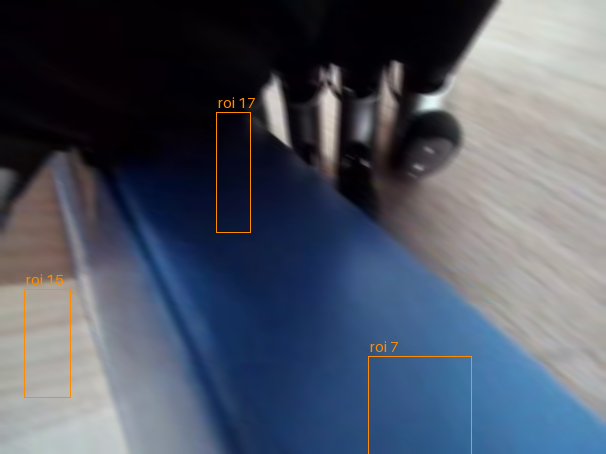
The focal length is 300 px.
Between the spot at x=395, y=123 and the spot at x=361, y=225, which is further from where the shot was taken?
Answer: The spot at x=395, y=123.
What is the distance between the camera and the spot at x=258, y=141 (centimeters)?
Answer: 10.5 centimeters.
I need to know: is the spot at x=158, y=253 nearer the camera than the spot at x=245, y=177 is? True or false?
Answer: True.
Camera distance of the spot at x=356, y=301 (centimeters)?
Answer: 6.2 centimeters.
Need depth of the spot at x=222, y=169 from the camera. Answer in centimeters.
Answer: 8.3 centimeters.
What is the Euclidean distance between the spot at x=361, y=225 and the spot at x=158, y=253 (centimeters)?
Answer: 5.4 centimeters.
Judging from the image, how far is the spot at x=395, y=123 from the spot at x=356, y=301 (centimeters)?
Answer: 9.4 centimeters.
